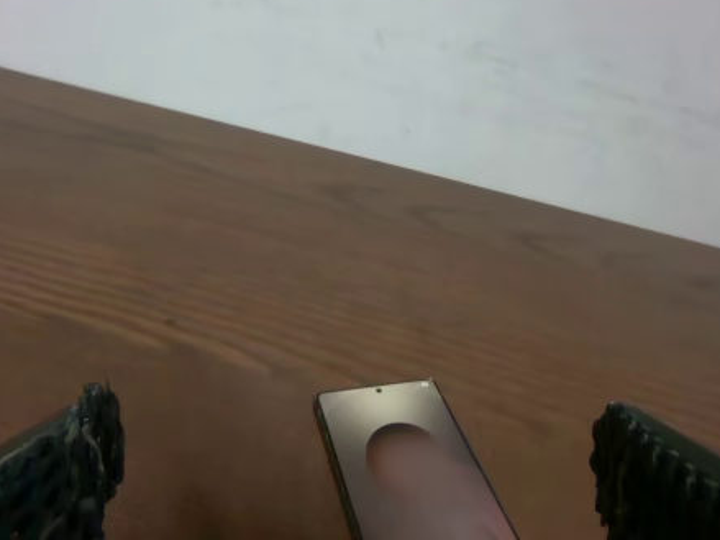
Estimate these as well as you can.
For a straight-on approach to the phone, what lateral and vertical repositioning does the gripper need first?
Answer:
Right: 2.5 cm, then down: 15.5 cm
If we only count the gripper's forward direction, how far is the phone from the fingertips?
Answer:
11.1 cm
